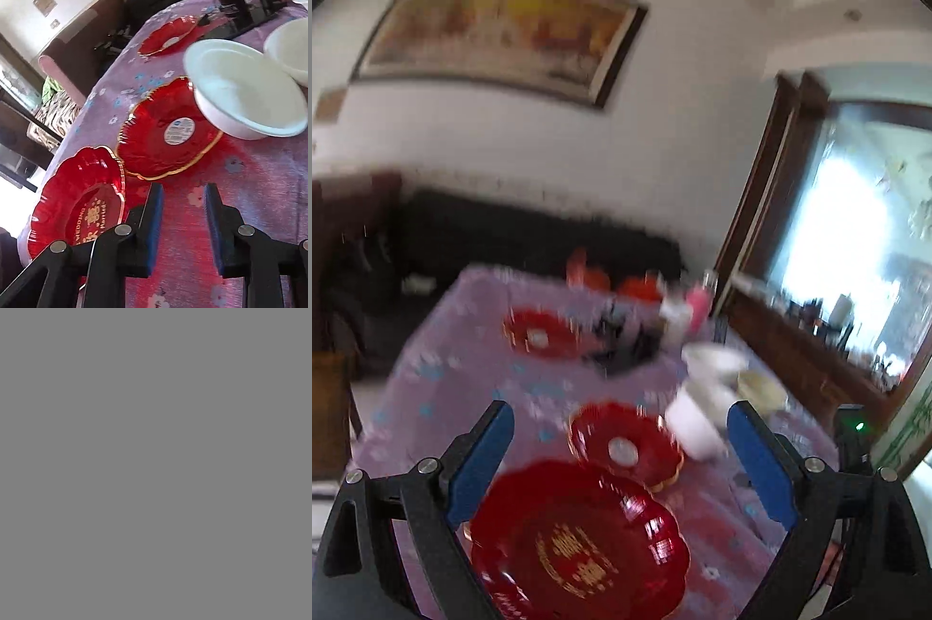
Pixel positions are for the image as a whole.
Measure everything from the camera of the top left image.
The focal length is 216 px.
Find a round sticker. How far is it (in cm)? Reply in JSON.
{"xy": [167, 133], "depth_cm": 29.4}
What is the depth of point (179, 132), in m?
0.284
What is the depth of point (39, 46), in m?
2.418
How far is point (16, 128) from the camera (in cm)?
83.1
